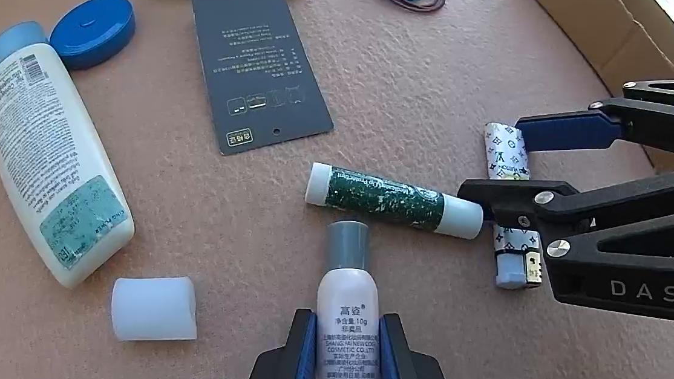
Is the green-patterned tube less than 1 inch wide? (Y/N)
Y
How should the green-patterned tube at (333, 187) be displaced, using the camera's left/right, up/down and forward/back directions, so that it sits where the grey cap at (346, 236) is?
right 0.2 inches / down 0.7 inches / back 0.2 inches
